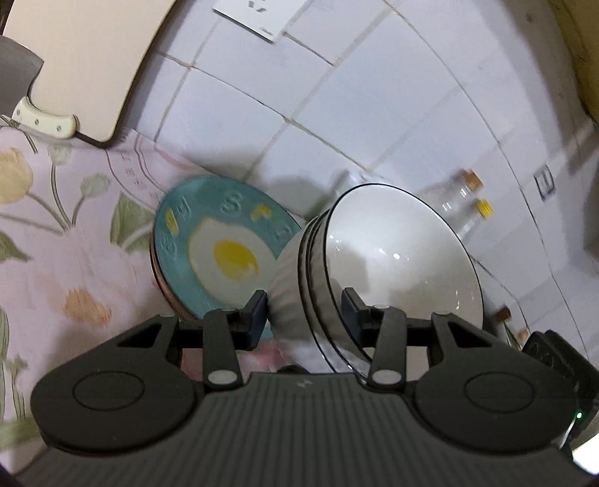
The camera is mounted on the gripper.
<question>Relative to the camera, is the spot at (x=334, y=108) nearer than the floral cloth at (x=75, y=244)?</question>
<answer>No</answer>
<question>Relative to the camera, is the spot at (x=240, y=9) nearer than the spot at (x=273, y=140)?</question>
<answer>Yes</answer>
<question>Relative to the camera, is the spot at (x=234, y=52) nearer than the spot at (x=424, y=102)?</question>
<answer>Yes</answer>
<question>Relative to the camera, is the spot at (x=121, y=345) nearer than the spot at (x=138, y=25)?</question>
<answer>Yes</answer>
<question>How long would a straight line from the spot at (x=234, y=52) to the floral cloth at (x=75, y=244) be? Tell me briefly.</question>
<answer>Just about 27.5 cm.</answer>
